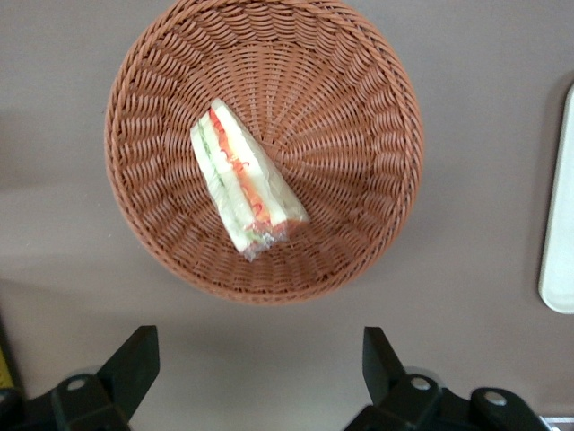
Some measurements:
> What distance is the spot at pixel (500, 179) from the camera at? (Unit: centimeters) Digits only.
36.4
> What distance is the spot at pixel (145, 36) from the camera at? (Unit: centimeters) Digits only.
29.0
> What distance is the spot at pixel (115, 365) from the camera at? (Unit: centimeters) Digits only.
11.5
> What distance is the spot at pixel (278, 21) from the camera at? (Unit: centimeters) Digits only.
29.9
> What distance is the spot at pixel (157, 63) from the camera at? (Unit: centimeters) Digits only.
31.0
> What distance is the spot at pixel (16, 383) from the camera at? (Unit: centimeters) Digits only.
48.0
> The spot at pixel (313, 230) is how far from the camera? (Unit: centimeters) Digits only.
37.8
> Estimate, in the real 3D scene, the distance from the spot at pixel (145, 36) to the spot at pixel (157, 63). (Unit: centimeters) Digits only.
2.4
